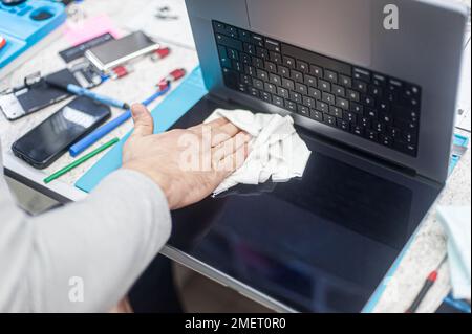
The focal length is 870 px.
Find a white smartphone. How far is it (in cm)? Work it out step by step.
Position in the image: (121, 50)
Edge pixels: (89, 60), (157, 43)
Span in the image = √((157 - 89)² + (60 - 43)²) = 70 px
Physical span ≈ 10.5 cm
Distance = focal length × physical span / span in the image = 870 × 10.5 / 70 = 130.5 cm
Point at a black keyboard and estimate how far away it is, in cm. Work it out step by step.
Position in the image: (322, 88)
Edge pixels: (217, 46), (419, 126)
Span in the image = √((419 - 217)² + (126 - 46)²) = 217 px
Physical span ≈ 26.3 cm
Distance = focal length × physical span / span in the image = 870 × 26.3 / 217 = 105.4 cm
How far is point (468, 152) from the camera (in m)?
1.083
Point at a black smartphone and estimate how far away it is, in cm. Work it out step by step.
Position in the image: (60, 132)
Edge pixels: (19, 157), (105, 105)
Span in the image = √((105 - 19)² + (157 - 105)²) = 100 px
Physical span ≈ 13.7 cm
Distance = focal length × physical span / span in the image = 870 × 13.7 / 100 = 119.2 cm
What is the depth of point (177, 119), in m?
1.182
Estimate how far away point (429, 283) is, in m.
0.977
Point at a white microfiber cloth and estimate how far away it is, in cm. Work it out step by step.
Position in the image: (265, 149)
Edge pixels: (215, 110), (301, 176)
Span in the image = √((301 - 215)² + (176 - 110)²) = 108 px
Physical span ≈ 13.6 cm
Distance = focal length × physical span / span in the image = 870 × 13.6 / 108 = 109.6 cm
